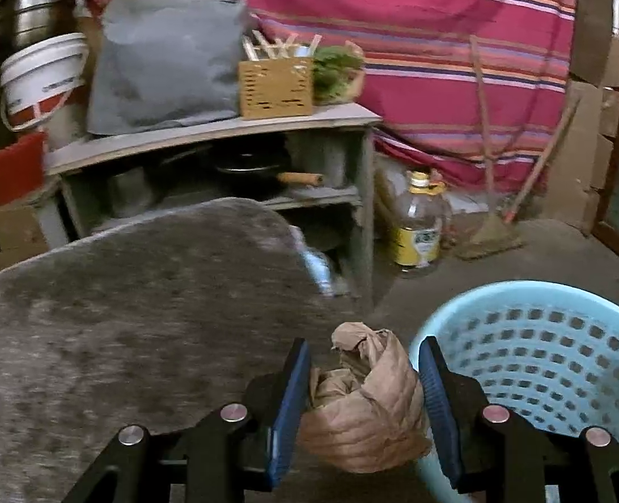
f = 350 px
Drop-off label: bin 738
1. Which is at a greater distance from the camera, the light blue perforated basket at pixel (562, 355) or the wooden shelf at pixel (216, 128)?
The wooden shelf
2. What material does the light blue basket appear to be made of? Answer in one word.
Plastic
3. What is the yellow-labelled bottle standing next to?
It is standing on the floor next to the shelf unit.
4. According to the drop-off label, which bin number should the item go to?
The item should go to bin 738.
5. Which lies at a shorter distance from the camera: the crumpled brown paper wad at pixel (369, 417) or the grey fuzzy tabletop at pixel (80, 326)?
The crumpled brown paper wad
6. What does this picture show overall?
A two-jawed gripper holds a crumpled brown object beside a light blue basket in a cluttered room with a shelf, a broom and a striped pink cloth.
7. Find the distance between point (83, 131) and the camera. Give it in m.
0.839 m
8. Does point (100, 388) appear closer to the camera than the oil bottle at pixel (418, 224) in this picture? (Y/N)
Y
